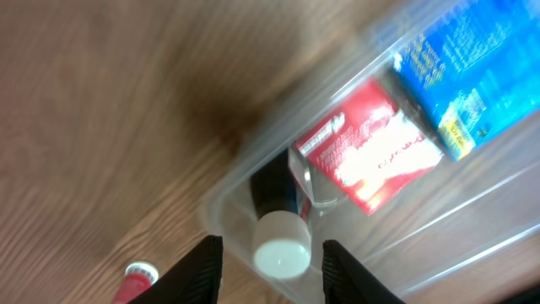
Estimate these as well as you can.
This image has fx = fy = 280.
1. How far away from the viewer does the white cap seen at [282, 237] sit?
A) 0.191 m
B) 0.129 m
B
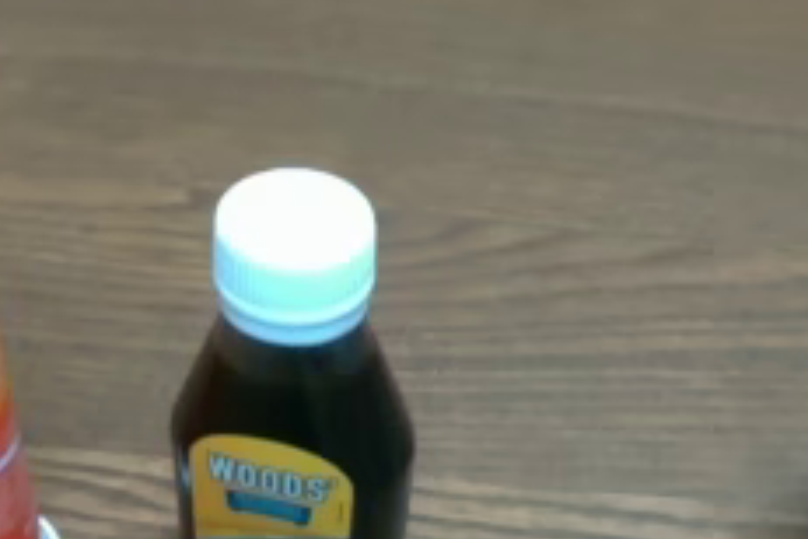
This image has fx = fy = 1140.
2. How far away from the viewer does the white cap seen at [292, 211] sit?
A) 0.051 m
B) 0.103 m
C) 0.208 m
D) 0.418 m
C
